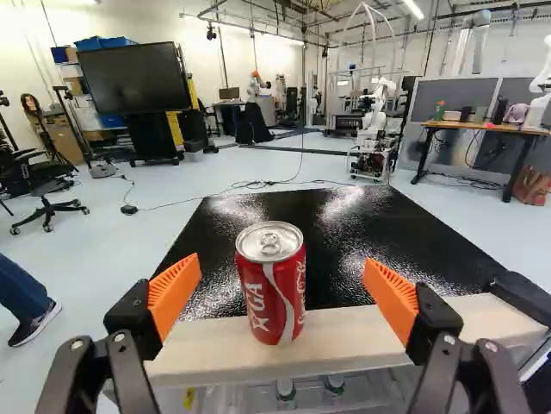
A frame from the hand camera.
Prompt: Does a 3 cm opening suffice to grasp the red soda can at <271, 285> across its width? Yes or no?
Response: no

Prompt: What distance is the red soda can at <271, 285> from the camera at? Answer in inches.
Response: 6.0 in

